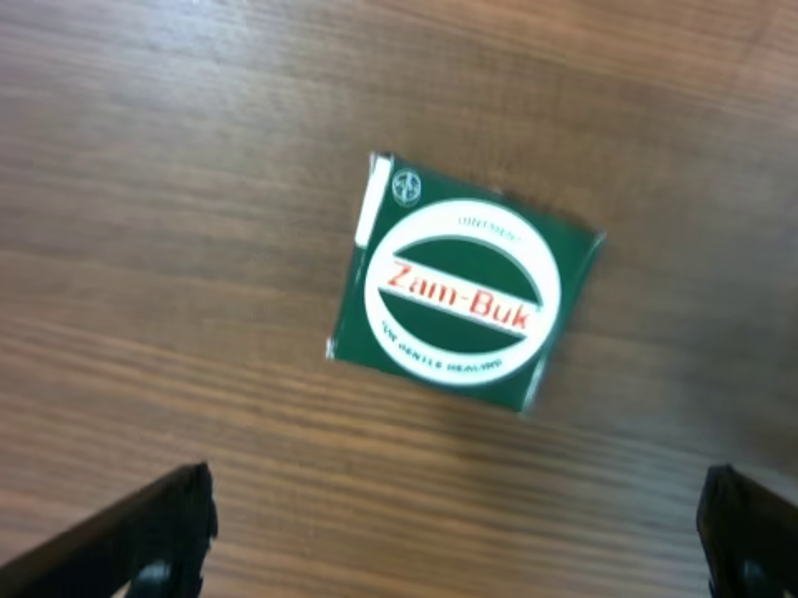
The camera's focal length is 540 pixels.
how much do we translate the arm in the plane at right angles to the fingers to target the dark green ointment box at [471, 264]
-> right 0.4cm, up 1.4cm
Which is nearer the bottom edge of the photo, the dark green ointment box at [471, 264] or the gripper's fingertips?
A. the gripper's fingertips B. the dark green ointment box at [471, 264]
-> A. the gripper's fingertips
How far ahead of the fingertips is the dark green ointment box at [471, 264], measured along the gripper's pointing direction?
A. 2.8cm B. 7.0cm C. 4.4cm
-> B. 7.0cm
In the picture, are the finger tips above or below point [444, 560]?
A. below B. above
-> B. above
